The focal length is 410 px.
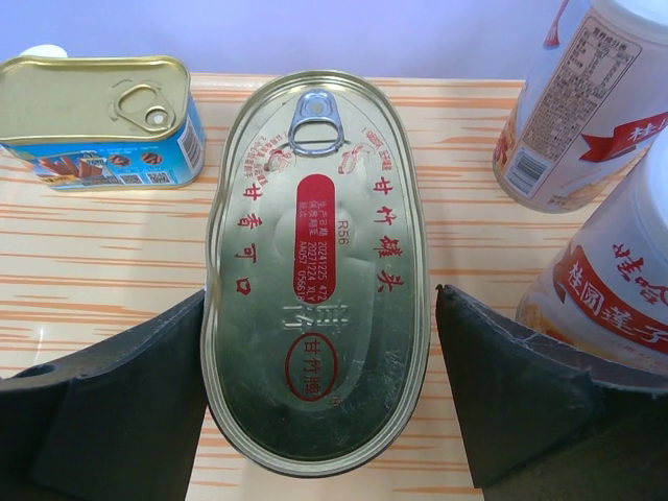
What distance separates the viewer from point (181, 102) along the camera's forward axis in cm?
20.7

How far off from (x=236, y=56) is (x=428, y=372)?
384 mm

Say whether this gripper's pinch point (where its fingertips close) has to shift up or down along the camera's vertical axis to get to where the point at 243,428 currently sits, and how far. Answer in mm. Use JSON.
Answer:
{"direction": "down", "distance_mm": 27}

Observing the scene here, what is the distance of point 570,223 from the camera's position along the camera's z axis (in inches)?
8.99

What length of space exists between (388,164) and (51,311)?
18.8cm

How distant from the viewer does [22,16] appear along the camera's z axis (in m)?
0.41

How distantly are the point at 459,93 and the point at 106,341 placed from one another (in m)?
0.25

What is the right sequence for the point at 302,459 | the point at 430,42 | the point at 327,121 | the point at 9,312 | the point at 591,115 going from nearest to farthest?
the point at 302,459
the point at 327,121
the point at 591,115
the point at 9,312
the point at 430,42

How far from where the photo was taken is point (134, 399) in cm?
8.2

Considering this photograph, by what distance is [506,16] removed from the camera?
376 millimetres

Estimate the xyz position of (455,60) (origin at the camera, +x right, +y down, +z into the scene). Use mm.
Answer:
(126, -198, 418)

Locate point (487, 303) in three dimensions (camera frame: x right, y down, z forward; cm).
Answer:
(8.0, 2.7, 21.1)

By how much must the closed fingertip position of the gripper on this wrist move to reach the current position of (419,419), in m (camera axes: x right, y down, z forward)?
(0.041, 0.059, 0.035)

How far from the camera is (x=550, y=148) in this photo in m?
0.20

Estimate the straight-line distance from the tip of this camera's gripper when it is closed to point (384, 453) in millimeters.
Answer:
81

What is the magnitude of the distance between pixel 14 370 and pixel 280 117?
7.01 inches

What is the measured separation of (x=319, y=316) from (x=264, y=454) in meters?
0.04

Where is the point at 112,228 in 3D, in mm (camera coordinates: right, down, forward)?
(-124, -13, 227)

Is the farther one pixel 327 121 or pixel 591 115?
pixel 591 115

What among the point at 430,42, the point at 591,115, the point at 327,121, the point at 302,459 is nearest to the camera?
the point at 302,459

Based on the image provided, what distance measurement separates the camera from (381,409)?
10.1cm

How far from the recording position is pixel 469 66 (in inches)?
16.66

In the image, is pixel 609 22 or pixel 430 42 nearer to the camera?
pixel 609 22

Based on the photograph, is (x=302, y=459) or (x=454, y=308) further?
(x=454, y=308)

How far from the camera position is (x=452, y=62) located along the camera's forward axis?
0.42 metres

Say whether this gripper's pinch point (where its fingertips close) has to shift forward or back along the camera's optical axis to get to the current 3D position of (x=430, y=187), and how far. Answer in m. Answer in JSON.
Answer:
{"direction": "forward", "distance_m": 0.092}

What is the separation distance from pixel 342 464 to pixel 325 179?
0.08 metres
